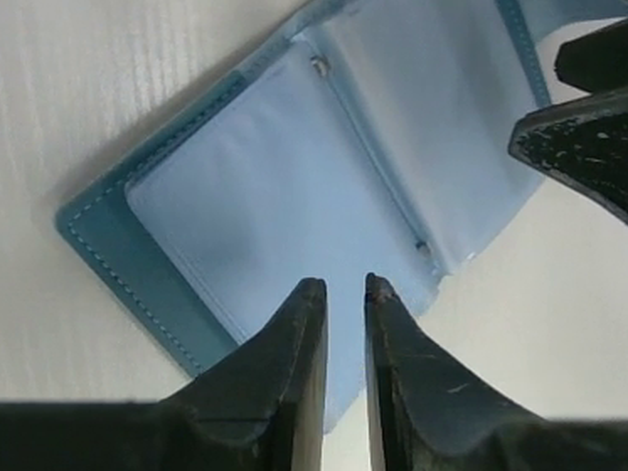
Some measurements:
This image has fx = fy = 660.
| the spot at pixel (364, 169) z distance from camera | 19.6 centimetres |
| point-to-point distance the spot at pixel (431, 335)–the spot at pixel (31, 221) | 14.4 centimetres |
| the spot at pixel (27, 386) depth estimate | 16.4 centimetres |
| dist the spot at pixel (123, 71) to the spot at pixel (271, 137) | 4.1 centimetres |
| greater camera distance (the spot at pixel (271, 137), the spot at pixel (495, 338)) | the spot at pixel (495, 338) |
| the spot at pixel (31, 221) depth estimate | 15.6 centimetres |
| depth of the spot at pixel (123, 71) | 16.1 centimetres |
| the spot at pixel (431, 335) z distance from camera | 24.0 centimetres |
